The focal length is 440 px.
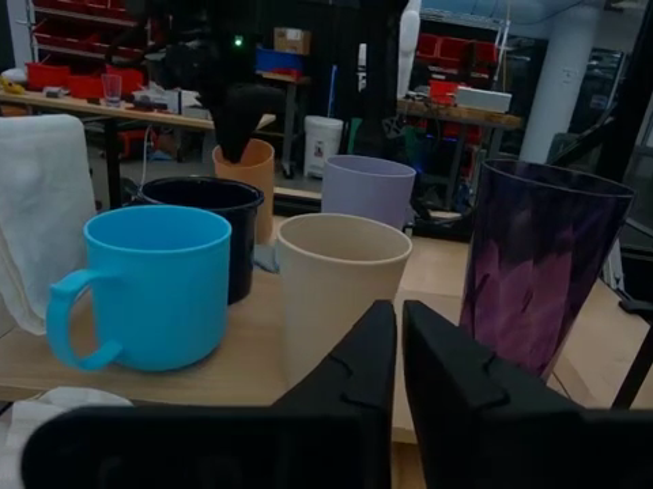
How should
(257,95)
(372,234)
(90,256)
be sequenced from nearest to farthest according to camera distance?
(90,256), (372,234), (257,95)

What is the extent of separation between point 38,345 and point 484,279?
1.002 feet

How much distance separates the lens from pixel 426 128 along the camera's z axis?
3.487 m

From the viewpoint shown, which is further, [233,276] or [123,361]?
[233,276]

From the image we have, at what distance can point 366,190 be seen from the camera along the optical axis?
1.142ft

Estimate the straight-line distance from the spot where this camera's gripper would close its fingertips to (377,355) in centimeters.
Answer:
3.5

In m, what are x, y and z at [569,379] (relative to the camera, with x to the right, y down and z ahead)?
(0.238, 0.133, 0.410)

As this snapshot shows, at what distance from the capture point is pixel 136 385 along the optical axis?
0.951 feet

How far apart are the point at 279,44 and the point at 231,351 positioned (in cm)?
536.8

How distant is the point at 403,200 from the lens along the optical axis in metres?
0.362

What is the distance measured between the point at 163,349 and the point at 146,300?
39 millimetres

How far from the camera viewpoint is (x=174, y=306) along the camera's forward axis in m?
0.275

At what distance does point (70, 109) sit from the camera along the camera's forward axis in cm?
232.2

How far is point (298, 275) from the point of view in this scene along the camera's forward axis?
9.85 inches

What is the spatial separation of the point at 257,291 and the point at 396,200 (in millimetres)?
160

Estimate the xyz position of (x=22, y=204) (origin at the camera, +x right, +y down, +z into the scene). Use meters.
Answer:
(-0.188, -0.025, 0.289)

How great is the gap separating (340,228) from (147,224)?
0.448 ft

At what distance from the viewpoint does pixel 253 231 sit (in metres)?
0.394

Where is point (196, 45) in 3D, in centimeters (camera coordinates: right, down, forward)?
(-12.9, -20.0, 45.3)

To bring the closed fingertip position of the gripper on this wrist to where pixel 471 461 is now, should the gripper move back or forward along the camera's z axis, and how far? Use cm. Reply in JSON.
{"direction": "back", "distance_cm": 4.9}

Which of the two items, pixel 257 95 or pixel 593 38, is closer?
pixel 257 95

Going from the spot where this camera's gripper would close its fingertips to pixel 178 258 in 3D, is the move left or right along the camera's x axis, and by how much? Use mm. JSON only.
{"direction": "left", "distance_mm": 105}

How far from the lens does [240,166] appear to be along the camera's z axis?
1.789 ft

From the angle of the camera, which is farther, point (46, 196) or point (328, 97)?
point (328, 97)

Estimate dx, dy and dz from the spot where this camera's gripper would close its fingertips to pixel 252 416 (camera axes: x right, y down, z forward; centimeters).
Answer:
(-2.6, -0.6, -7.1)

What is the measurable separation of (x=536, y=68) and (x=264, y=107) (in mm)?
5583

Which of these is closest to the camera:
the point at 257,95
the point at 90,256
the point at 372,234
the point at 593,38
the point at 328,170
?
the point at 90,256
